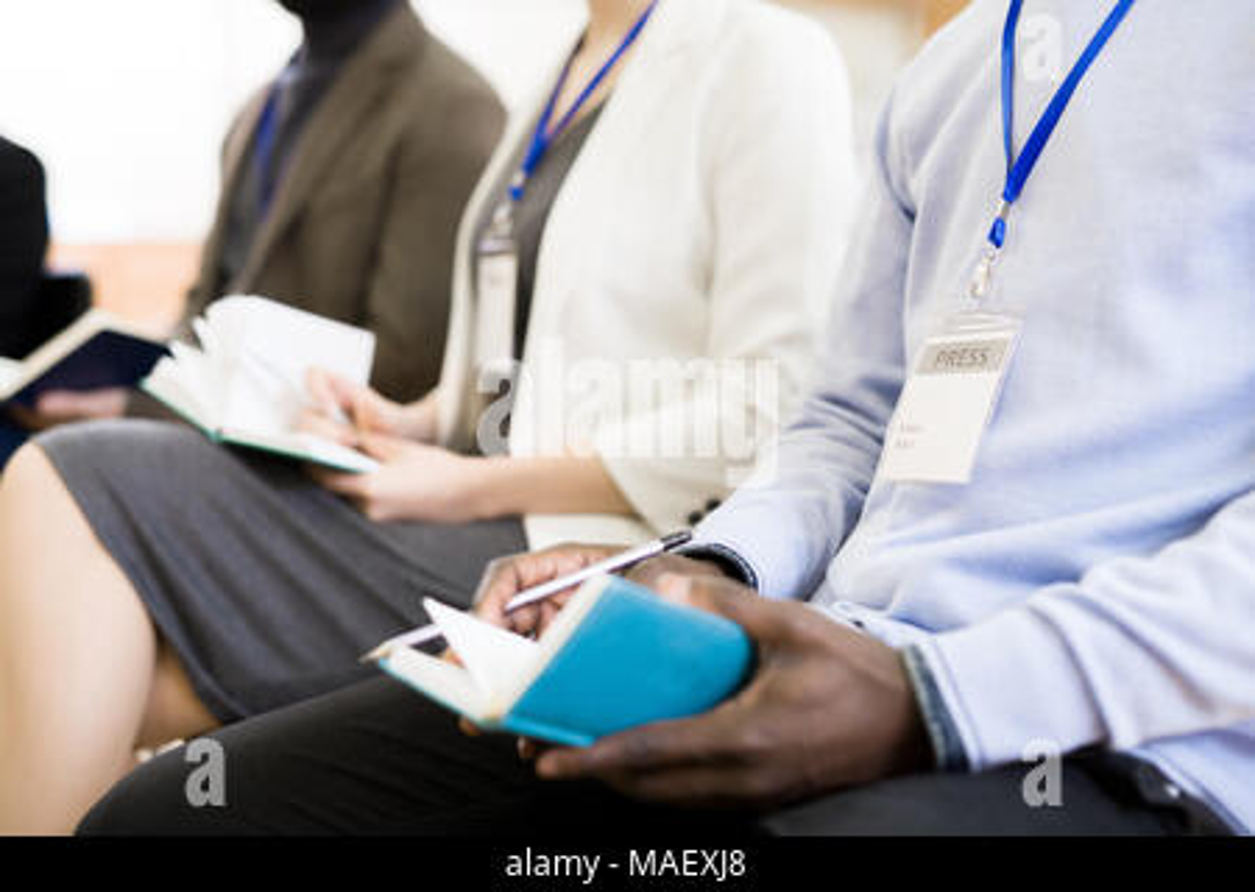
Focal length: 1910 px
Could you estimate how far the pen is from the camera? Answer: 88 centimeters
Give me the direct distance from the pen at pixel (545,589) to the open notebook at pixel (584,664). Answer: 17 centimeters
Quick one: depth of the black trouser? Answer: 93 centimeters
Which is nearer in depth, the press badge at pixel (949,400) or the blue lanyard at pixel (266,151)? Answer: the press badge
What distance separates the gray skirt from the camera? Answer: 122 centimeters
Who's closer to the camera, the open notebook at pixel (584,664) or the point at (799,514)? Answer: the open notebook at pixel (584,664)
